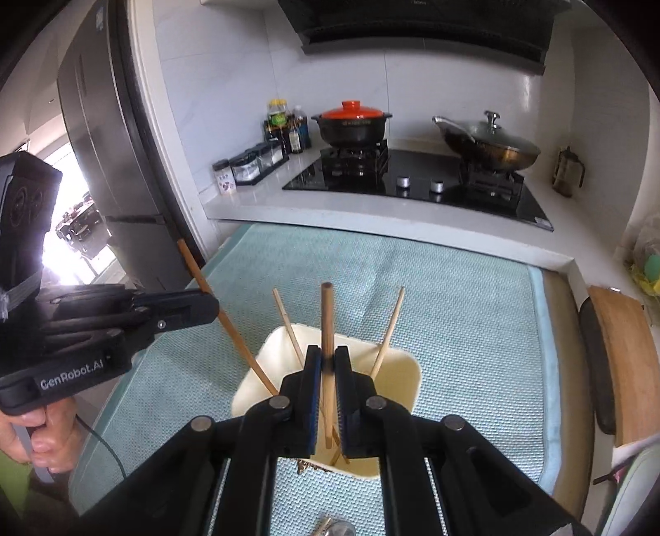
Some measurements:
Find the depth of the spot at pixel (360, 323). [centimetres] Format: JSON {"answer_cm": 42}
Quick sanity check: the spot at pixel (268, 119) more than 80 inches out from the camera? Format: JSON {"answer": false}
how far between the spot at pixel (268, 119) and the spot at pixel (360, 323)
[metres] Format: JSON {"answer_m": 0.92}
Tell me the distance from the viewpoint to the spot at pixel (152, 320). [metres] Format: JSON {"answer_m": 0.11}
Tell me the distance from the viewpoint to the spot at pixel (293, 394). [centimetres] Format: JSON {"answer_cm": 9}
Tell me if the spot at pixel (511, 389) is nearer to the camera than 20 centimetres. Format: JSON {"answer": false}
